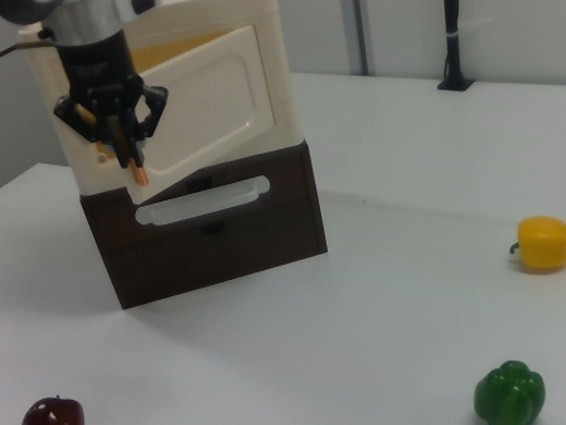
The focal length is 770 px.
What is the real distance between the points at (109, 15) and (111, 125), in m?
0.163
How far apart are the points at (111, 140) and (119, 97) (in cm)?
6.7
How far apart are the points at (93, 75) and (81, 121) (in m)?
0.090
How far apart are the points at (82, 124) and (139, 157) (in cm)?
7.7
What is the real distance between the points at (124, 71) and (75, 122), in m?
0.101
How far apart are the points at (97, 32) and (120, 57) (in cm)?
4.5
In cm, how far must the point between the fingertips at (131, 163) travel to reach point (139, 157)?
2.2
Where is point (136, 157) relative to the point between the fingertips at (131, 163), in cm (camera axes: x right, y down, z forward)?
1.2, -0.6, -1.8
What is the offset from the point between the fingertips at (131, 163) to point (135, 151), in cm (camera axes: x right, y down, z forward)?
1.2, -1.2, -2.3
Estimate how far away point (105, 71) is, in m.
0.853
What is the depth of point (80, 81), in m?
0.858
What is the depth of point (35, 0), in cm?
71.0
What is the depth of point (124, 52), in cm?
86.4
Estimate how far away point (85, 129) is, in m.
0.923
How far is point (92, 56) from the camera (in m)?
0.837
